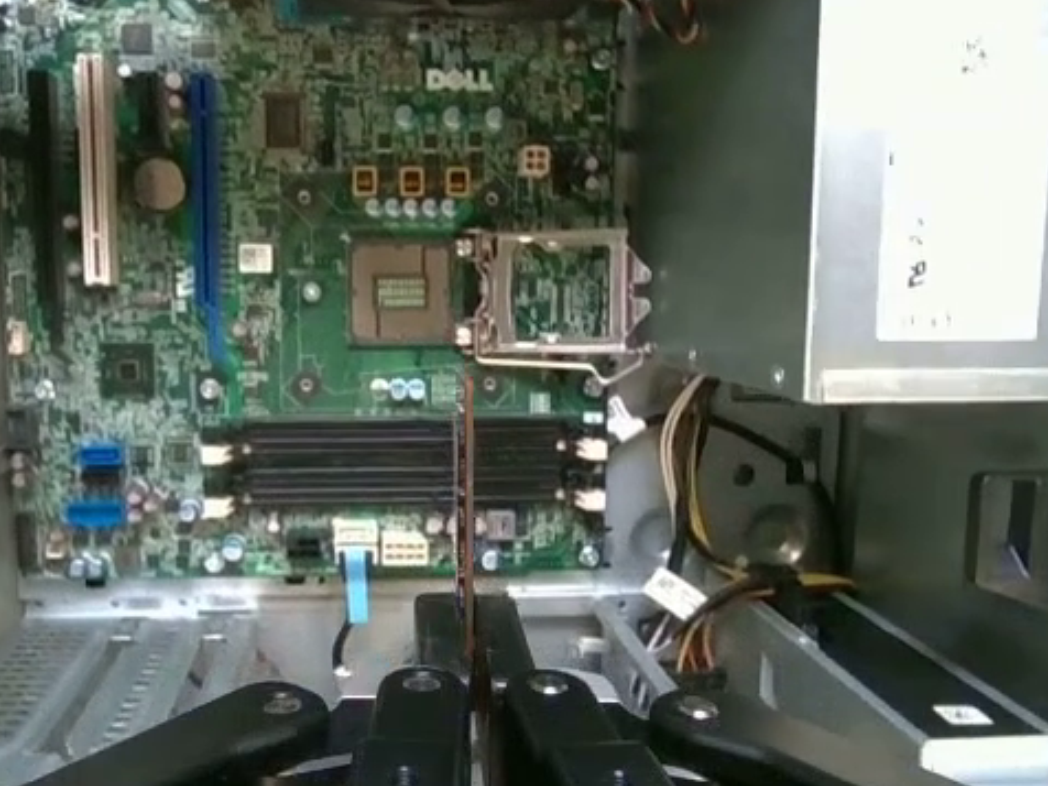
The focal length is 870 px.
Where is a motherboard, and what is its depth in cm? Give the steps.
Location: (287, 227)
Endpoints: (5, 275), (637, 269)
Span in the image = sqrt((637 - 5)^2 + (275 - 269)^2) = 632 px
Actual span ≈ 24.8 cm
Distance from the camera = focal length * actual span / span in the image = 870 * 24.8 / 632 = 34.1 cm
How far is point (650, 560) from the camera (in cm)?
38.4
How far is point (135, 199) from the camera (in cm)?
34.3
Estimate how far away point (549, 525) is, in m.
0.368
